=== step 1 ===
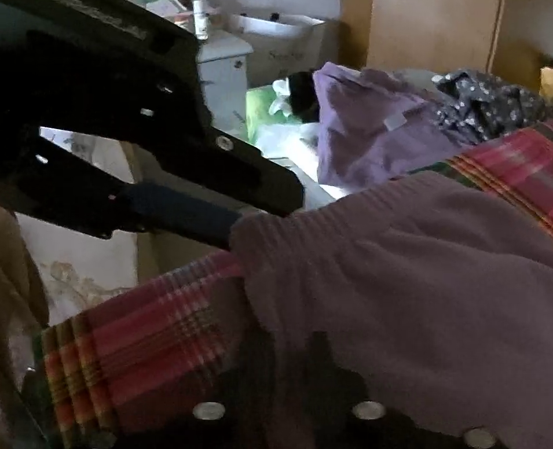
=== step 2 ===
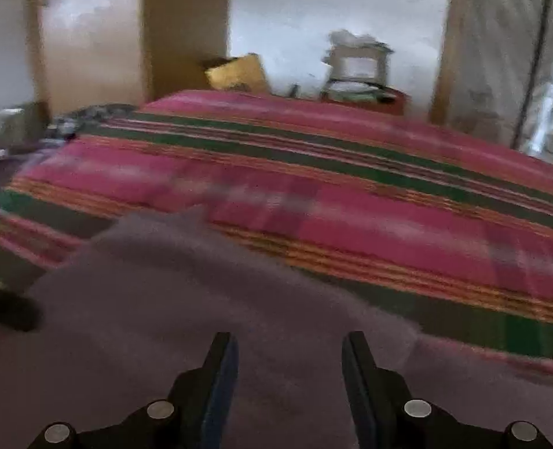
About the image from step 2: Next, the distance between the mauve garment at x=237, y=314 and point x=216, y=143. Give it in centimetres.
31

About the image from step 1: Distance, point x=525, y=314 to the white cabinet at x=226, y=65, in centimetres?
98

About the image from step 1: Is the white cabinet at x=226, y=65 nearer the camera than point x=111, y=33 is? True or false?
False.

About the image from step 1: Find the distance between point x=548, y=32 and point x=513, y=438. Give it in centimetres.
145

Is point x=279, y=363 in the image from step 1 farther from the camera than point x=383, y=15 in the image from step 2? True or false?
False.

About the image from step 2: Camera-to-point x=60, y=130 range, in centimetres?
56

